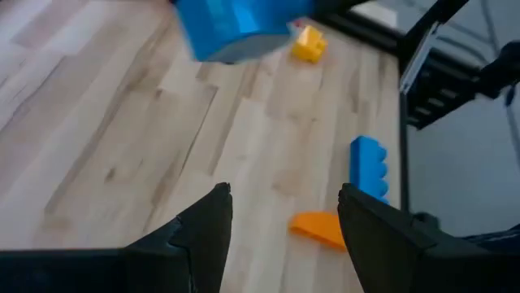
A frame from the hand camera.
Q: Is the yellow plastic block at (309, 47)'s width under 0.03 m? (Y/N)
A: N.
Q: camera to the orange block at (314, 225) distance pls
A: 0.365 m.
